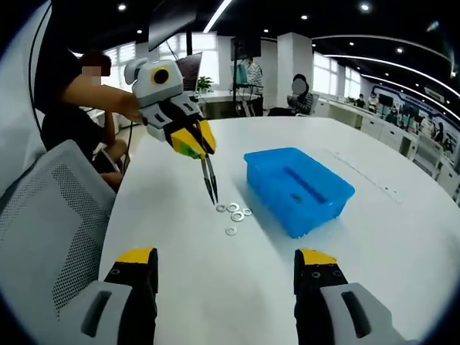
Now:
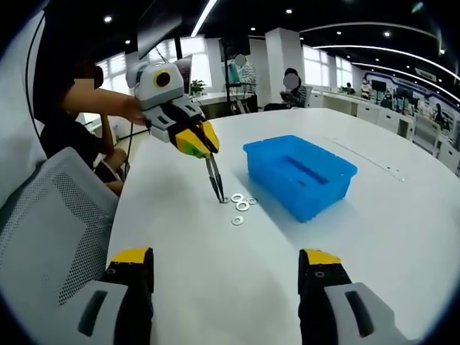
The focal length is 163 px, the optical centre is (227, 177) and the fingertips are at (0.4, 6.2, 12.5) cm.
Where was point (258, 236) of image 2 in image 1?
[250, 248]
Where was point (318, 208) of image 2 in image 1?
[311, 225]
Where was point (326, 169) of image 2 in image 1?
[324, 186]
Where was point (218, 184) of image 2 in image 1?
[213, 186]
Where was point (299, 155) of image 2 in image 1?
[299, 168]
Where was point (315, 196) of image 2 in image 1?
[309, 213]
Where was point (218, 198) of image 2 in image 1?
[214, 206]
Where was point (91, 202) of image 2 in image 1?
[88, 197]
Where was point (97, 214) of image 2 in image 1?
[94, 209]
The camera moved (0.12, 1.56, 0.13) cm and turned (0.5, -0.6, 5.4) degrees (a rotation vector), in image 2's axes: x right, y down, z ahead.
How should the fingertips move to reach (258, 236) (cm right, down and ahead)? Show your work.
Match in image 1: (250, 248)
Lens distortion: too large to triangulate
Depth ≈ 18.2 cm
Right of the camera ≈ 3.6 cm
Down from the camera ≈ 7.0 cm
From the fingertips = (right, down, depth) - fingertips = (3.6, 7.0, 18.2) - (0.4, 6.2, 12.5) = (3.2, 0.8, 5.7) cm
Between the fingers? no
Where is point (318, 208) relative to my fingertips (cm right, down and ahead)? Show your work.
Match in image 1: (311, 225)
Lens distortion: too large to triangulate
Depth ≈ 18.5 cm
Right of the camera ≈ 11.7 cm
Down from the camera ≈ 4.0 cm
From the fingertips = (right, down, depth) - fingertips = (11.7, 4.0, 18.5) - (0.4, 6.2, 12.5) = (11.3, -2.2, 6.0) cm
Between the fingers? no
